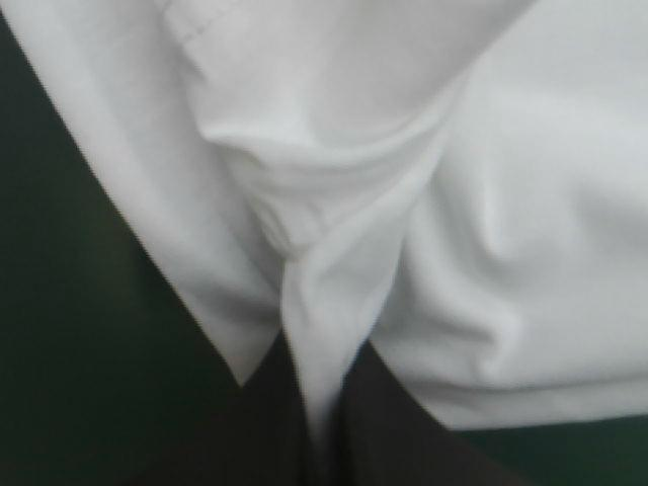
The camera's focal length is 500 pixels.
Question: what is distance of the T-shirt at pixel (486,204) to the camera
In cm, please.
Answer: roughly 12.0 cm

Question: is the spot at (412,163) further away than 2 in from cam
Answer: yes

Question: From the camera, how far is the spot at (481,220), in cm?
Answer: roughly 12.1 cm

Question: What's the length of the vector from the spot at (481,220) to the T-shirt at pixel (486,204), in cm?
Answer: roughly 0.4 cm

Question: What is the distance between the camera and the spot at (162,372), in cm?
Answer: roughly 13.2 cm

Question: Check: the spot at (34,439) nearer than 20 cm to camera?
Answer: yes

